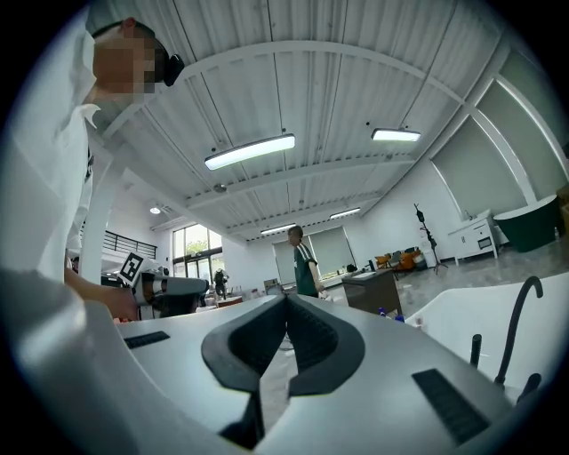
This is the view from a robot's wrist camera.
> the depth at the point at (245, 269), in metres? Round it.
5.6 m
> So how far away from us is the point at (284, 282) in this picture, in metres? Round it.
5.4 m
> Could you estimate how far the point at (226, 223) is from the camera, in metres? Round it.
3.9 m
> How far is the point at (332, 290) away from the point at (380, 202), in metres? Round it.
4.0 m
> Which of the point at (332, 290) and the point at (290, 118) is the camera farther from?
the point at (332, 290)
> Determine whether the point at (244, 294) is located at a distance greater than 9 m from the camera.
no
